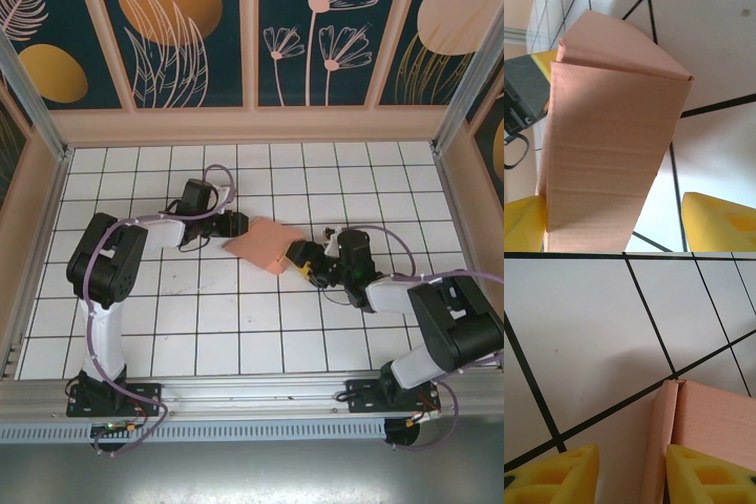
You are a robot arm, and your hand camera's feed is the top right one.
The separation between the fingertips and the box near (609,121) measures 4 cm.
